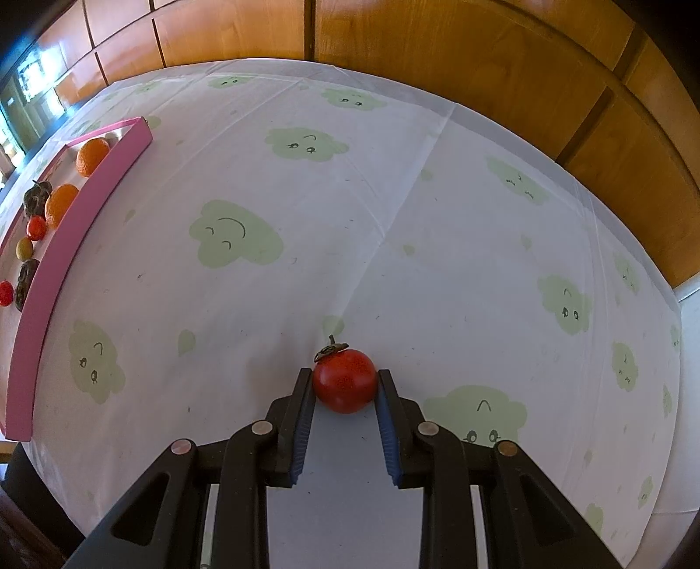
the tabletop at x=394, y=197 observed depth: 16.4 centimetres
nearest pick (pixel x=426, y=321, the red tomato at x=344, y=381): the red tomato at x=344, y=381
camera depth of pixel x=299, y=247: 14.6 centimetres
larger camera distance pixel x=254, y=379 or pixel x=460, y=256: pixel x=460, y=256
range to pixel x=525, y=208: 17.7 centimetres
